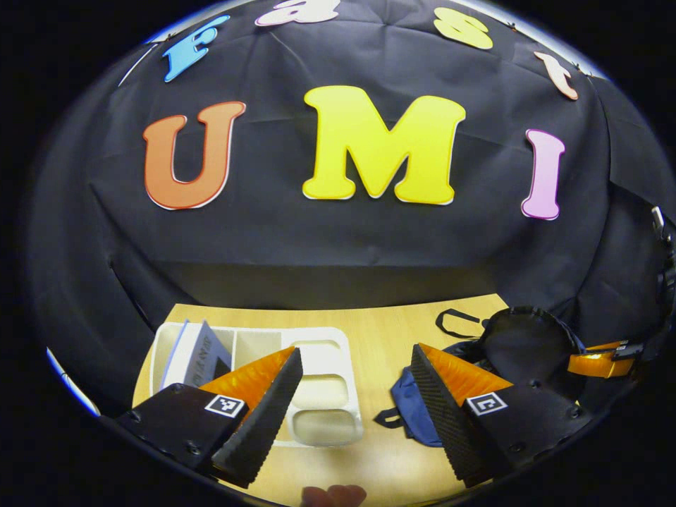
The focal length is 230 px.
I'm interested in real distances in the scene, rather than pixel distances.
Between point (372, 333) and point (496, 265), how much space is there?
440 mm

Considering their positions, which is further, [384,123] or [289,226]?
[289,226]

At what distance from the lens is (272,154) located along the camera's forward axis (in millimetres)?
434

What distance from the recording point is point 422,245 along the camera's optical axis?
0.527m

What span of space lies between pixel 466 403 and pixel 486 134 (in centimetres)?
60.2

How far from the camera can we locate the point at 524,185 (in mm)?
402

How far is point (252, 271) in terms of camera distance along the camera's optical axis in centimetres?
55.1

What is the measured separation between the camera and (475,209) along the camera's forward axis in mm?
486

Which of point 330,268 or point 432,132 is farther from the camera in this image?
point 330,268

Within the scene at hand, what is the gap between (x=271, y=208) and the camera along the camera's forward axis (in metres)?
0.487

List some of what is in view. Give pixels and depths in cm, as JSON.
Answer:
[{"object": "book", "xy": [193, 352], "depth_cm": 21.8}, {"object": "bookshelf", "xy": [320, 383], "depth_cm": 25.6}, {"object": "schoolbag", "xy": [416, 415], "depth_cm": 29.3}]

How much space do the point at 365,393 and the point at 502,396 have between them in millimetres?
420

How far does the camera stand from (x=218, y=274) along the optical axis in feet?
1.826

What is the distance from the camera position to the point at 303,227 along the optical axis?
1.665ft

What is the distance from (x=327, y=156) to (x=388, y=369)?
54.8 centimetres

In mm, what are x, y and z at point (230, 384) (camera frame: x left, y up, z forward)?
(57, -75, 86)

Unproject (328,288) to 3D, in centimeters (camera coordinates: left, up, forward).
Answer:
(2.7, -10.3, 58.3)
